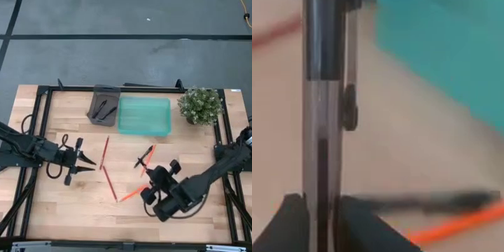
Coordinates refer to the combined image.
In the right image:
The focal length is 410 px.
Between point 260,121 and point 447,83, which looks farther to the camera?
point 447,83

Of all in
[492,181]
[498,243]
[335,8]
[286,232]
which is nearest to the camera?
[286,232]

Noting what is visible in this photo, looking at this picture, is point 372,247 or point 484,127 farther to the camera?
point 484,127

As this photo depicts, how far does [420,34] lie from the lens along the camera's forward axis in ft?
1.09

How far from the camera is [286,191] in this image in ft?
0.88

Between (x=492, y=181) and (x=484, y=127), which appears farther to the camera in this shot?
(x=484, y=127)

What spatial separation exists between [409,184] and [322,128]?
0.21m

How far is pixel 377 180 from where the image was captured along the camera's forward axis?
11.46 inches

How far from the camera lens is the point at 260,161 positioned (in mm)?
278

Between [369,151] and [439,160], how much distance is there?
5.2 centimetres

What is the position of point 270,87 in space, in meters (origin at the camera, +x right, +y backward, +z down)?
(-0.087, -0.320, -0.031)

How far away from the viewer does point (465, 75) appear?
33.1 cm

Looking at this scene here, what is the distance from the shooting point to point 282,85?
324 mm

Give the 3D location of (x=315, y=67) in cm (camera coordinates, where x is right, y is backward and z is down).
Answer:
(-1.5, -9.6, -1.4)

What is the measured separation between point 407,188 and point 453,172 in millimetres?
38

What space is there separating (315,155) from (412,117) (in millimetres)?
239

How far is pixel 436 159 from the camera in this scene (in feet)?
1.03

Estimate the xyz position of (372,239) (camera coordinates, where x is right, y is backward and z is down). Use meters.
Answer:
(-0.001, -0.077, 0.021)

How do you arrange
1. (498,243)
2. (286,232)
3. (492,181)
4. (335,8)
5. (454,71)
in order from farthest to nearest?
(454,71), (492,181), (498,243), (335,8), (286,232)

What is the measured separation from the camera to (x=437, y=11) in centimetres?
31.1

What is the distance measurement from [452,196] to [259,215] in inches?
5.28

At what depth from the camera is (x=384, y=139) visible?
0.31 m

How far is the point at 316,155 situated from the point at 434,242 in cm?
19.6
